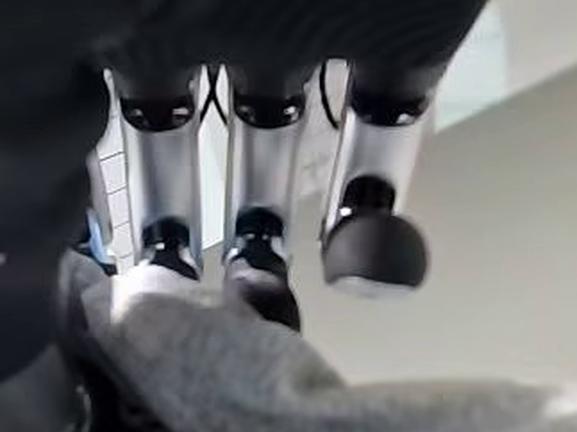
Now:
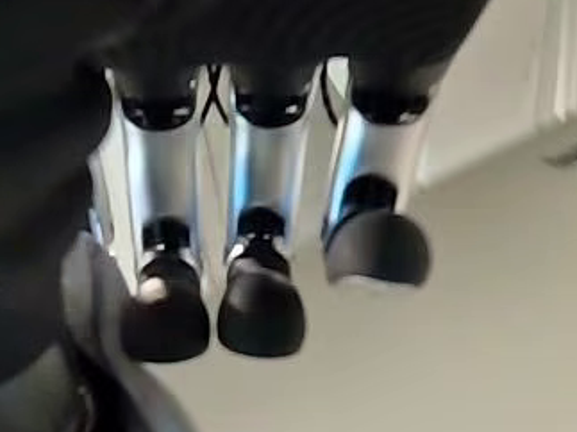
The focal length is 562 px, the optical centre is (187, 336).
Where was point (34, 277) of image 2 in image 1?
on the gripper
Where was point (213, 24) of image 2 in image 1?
on the gripper
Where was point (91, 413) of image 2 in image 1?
on the gripper
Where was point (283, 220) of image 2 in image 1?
on the gripper
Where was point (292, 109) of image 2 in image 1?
on the gripper
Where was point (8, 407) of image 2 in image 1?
on the gripper
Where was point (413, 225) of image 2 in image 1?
on the gripper
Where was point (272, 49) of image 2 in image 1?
on the gripper
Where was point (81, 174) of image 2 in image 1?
on the gripper
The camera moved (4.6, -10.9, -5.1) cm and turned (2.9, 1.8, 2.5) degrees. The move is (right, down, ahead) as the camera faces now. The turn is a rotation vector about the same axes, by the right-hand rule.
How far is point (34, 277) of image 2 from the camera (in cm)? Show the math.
Match in image 1: it moves with the camera, so can't triangulate
Depth: about 7.4 cm
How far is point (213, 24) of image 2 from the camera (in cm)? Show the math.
Match in image 1: it moves with the camera, so can't triangulate
Depth: about 7.3 cm
